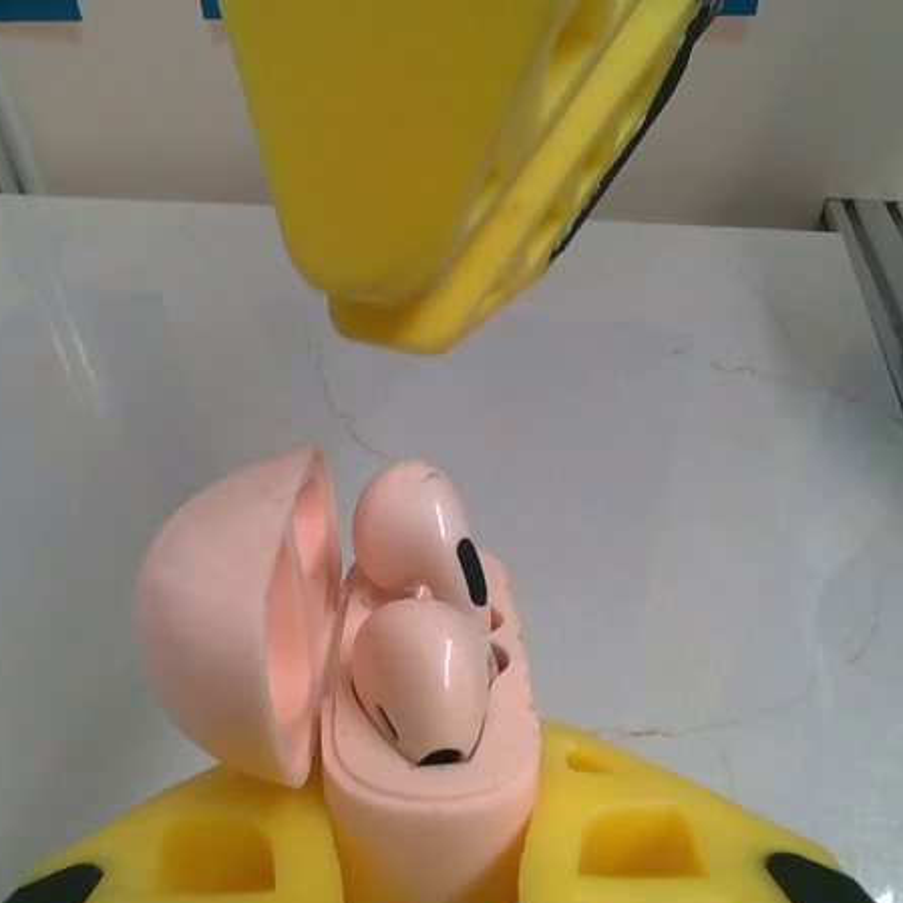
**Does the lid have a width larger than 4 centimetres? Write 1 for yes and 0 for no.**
0

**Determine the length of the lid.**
2.9 centimetres.

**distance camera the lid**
6.9 centimetres.

